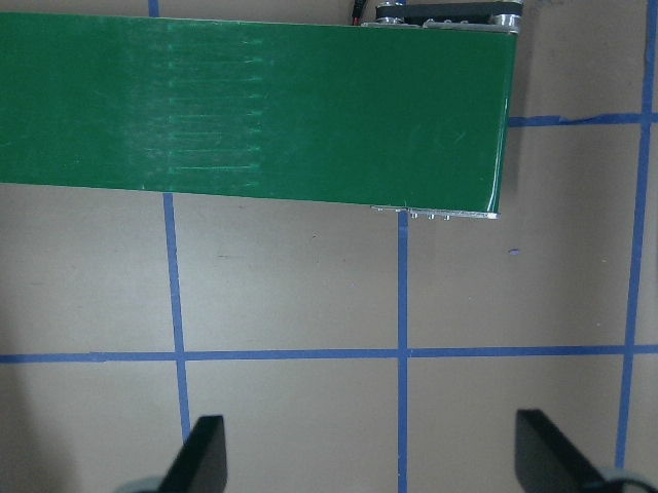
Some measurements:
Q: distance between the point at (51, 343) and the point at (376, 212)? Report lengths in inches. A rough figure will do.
I'd say 15 in.
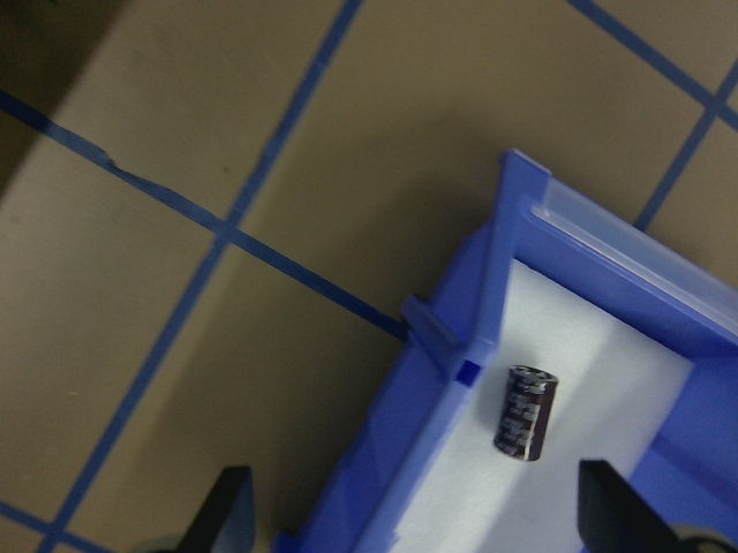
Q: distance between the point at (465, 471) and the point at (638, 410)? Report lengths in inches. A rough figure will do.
I'd say 5 in.
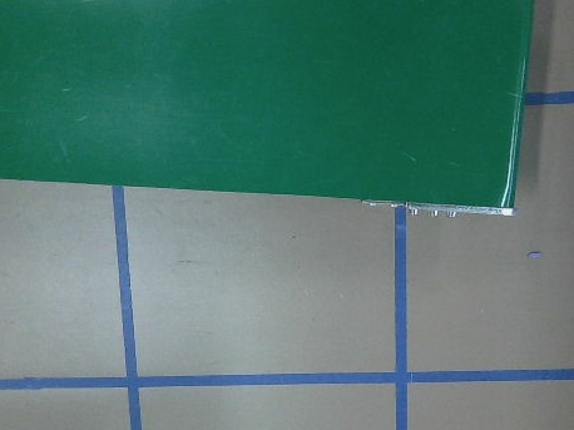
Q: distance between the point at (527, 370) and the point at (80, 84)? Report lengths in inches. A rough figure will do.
I'd say 17 in.
